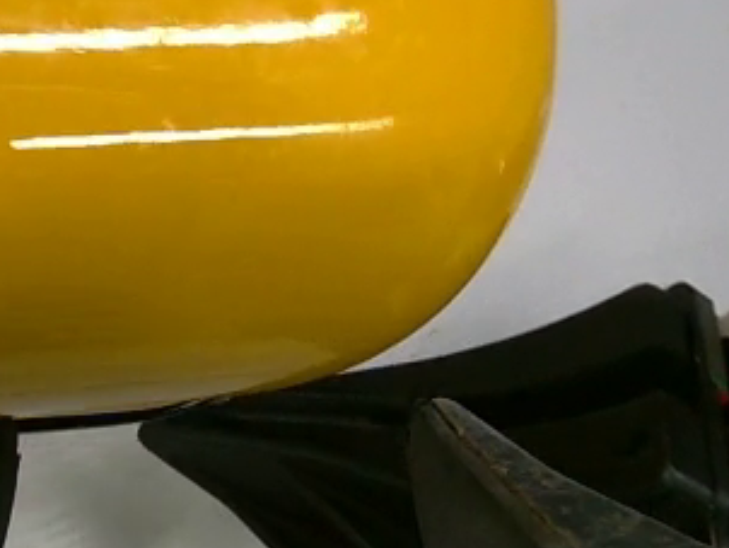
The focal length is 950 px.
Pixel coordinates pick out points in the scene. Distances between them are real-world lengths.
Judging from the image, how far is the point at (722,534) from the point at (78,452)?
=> Approximately 19.8 centimetres.
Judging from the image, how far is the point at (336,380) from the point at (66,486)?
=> Approximately 11.9 centimetres.
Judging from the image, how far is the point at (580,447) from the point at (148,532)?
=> Approximately 16.8 centimetres.
